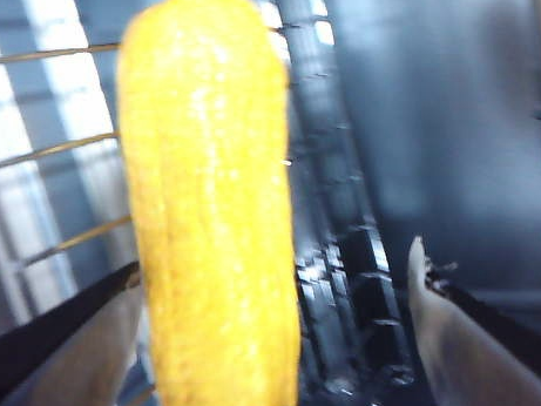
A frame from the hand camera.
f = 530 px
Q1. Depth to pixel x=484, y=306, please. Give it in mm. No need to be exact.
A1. About 108mm.

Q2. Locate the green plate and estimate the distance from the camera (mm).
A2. I can't see the green plate here.

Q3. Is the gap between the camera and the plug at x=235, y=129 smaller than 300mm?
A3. This photo doesn't show any plug.

